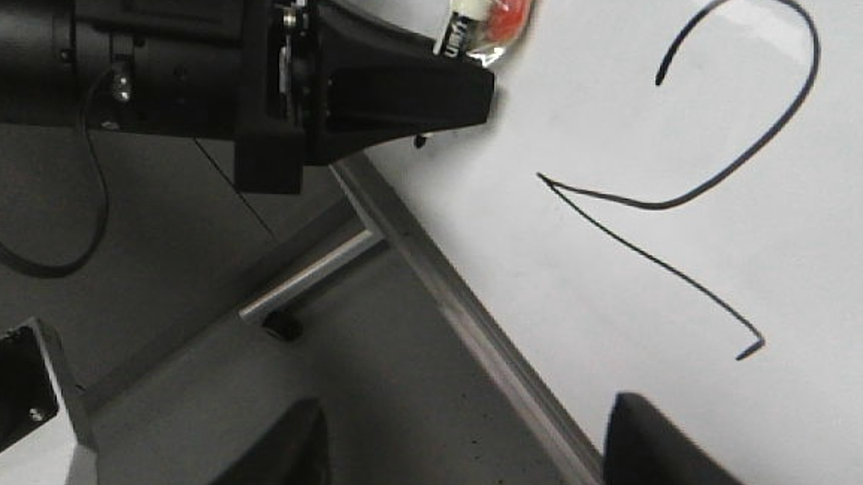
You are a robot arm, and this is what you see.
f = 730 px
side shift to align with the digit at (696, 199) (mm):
right 71
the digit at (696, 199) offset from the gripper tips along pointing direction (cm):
12.3
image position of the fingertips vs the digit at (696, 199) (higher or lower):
lower
